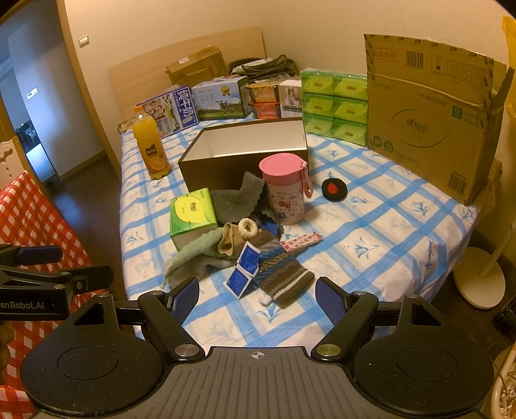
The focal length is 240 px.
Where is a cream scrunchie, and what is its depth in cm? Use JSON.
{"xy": [248, 228], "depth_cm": 50.1}
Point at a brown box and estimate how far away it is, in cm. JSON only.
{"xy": [215, 162], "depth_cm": 59.1}
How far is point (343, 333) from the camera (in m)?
0.065
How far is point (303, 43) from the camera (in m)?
1.366
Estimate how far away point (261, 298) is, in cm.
41.4
